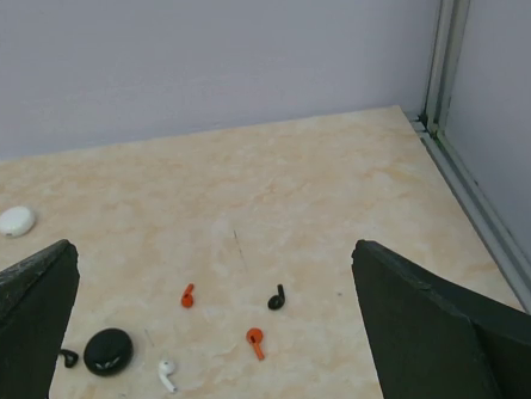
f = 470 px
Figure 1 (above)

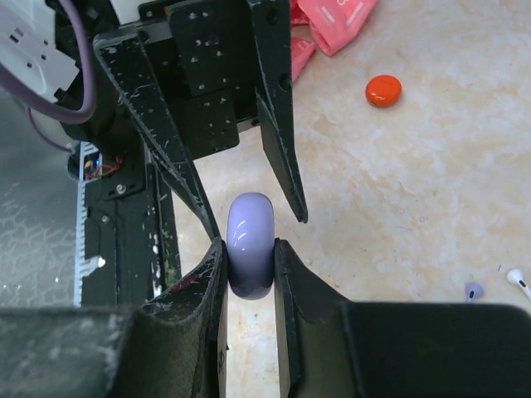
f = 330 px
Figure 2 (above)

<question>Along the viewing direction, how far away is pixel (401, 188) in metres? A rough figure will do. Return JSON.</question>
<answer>{"estimate_m": 0.41}</answer>
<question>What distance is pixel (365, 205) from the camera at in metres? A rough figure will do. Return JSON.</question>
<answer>{"estimate_m": 0.41}</answer>
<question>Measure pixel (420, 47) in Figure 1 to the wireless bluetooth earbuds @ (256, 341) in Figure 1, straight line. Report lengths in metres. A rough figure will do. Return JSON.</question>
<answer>{"estimate_m": 0.50}</answer>
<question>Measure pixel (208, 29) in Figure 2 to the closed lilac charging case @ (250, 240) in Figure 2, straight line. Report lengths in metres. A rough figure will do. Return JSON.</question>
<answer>{"estimate_m": 0.11}</answer>
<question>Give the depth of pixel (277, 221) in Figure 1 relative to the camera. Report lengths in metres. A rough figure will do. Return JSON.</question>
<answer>{"estimate_m": 0.59}</answer>
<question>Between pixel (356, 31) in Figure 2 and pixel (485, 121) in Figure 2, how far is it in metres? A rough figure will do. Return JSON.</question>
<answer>{"estimate_m": 0.23}</answer>
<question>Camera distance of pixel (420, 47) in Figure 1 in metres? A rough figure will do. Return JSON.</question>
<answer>{"estimate_m": 0.70}</answer>
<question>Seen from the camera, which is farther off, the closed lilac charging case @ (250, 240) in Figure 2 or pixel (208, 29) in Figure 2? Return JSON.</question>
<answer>{"estimate": "pixel (208, 29) in Figure 2"}</answer>
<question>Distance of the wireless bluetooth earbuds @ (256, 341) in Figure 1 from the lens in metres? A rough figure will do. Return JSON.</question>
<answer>{"estimate_m": 0.46}</answer>
